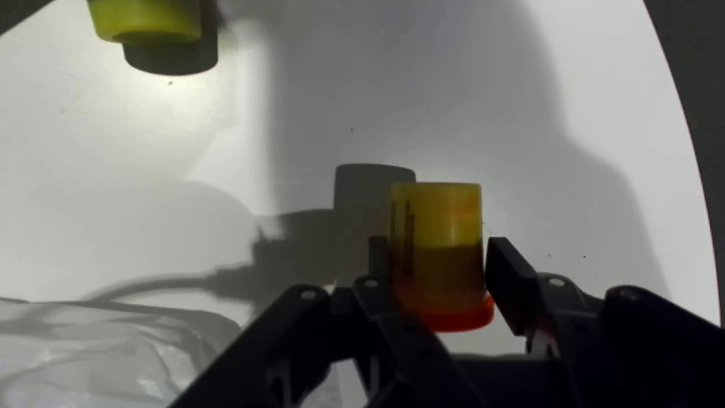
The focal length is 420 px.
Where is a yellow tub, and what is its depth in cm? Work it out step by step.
Pixel: (436, 220)
Edge pixels: (430, 182), (446, 331)
Apparent span = √((446 − 430)² + (331 − 182)²) = 150 px
True span ≈ 5.7 cm
Depth = focal length × true span ÷ apparent span = 420 × 5.7 ÷ 150 = 16.0 cm
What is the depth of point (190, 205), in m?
0.192
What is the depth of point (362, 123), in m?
0.205
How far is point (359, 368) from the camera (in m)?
0.123
